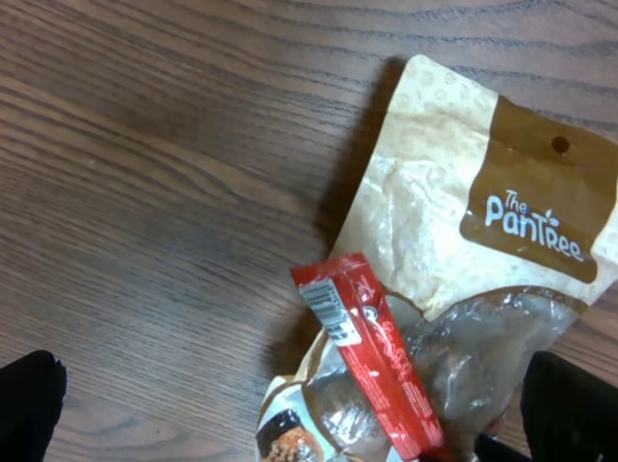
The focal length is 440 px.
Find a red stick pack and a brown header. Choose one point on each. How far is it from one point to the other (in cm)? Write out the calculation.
Red stick pack: at (339, 286), depth: about 17.9 cm
Brown header: at (543, 188), depth: about 19.4 cm
Offset in the image plane: about 10.3 cm
Depth offset = 19.4 - 17.9 = 1.5 cm
Distance = sqrt(offset in the image plane^2 + depth offset^2) = sqrt(10.3^2 + 1.5^2) = 10.4 cm
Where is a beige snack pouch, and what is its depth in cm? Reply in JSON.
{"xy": [511, 210], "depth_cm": 19.1}
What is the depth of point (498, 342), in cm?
20.3
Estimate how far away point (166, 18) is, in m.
0.191
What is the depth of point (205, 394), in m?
0.248
